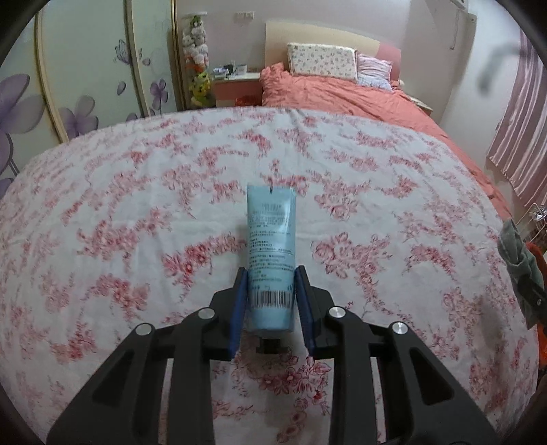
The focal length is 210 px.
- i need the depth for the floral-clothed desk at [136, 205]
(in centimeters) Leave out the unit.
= 17.0
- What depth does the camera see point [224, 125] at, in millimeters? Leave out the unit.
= 270
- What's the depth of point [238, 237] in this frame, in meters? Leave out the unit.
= 0.154
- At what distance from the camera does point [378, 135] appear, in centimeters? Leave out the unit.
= 28.2
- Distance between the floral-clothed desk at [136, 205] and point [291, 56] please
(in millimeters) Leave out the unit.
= 1906
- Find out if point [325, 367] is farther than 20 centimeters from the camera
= No.
